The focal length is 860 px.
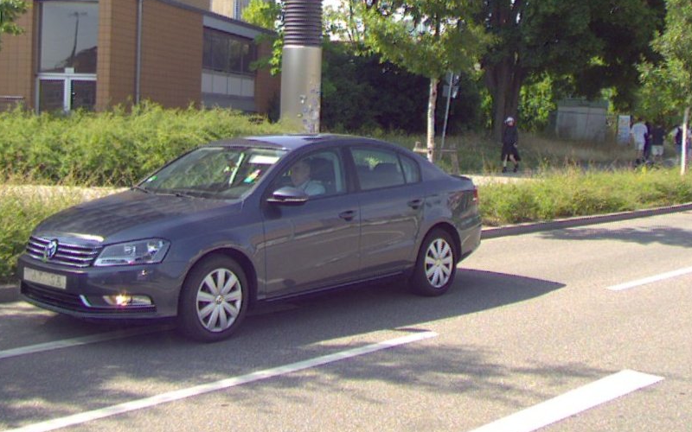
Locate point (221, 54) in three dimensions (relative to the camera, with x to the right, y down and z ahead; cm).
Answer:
(-474, -585, 3177)

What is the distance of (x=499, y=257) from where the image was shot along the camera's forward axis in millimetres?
10715

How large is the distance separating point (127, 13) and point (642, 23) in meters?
18.0

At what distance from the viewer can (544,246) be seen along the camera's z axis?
38.9 ft

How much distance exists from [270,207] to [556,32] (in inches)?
1086

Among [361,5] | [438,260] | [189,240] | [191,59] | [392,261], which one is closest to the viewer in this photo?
[189,240]

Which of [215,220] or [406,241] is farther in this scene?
[406,241]

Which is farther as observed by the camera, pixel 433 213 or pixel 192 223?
pixel 433 213

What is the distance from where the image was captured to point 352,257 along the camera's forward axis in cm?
713

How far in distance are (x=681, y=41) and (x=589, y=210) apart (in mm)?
7333

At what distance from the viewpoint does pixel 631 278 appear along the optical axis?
953cm

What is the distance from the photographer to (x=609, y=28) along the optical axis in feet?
115

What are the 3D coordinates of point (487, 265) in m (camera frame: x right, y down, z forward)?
(1.55, 0.52, 10.07)

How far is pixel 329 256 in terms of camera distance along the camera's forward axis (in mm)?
6958

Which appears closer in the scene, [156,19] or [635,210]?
[635,210]

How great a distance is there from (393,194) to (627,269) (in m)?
3.72

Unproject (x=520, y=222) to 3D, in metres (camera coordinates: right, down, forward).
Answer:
(2.65, 0.07, 13.85)

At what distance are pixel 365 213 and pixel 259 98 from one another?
94.9 feet

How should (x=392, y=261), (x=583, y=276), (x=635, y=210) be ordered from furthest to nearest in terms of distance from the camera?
1. (x=635, y=210)
2. (x=583, y=276)
3. (x=392, y=261)

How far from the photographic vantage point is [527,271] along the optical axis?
9714 millimetres

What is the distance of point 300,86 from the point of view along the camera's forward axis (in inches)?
777

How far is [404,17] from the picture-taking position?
13362 millimetres

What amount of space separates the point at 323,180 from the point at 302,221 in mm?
788
